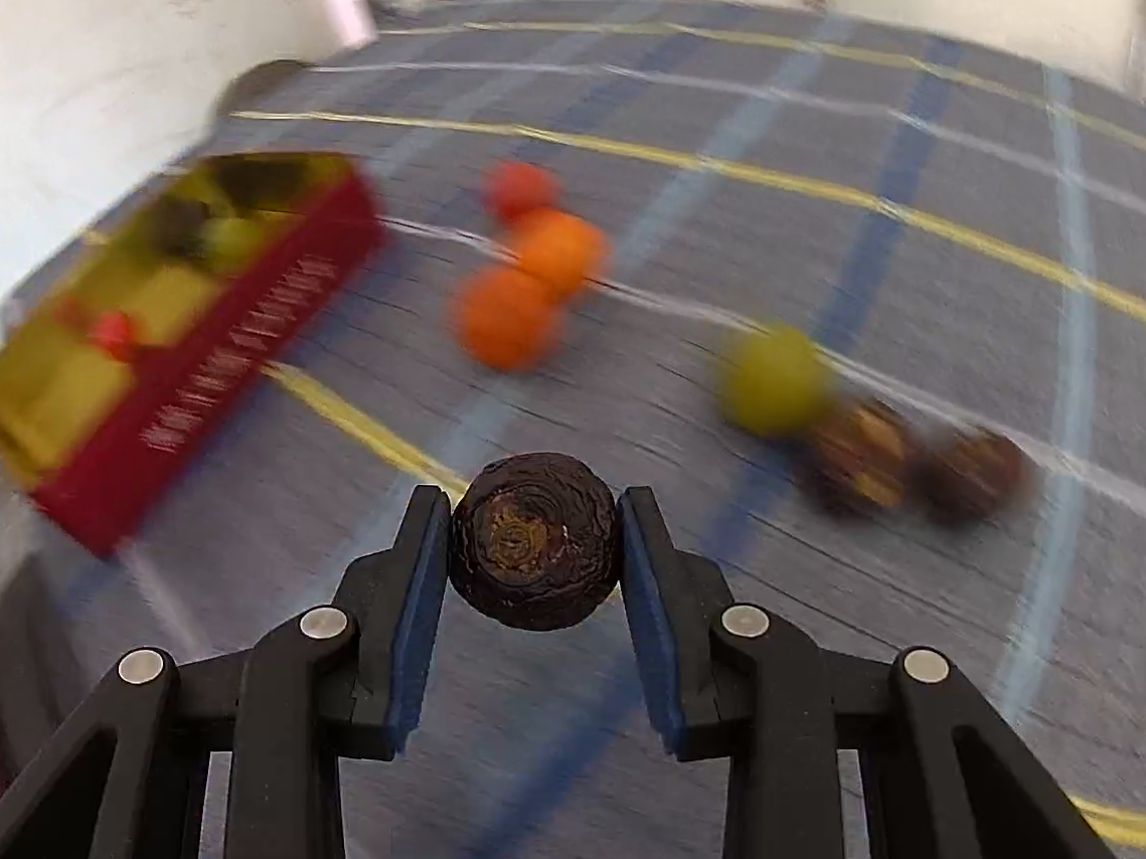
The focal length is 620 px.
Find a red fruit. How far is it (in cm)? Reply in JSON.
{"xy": [514, 187], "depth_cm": 29.3}
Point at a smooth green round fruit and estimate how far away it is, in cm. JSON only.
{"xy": [772, 377], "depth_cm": 17.6}
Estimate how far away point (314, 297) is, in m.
0.292
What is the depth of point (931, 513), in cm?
15.6
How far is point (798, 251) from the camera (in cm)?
25.0
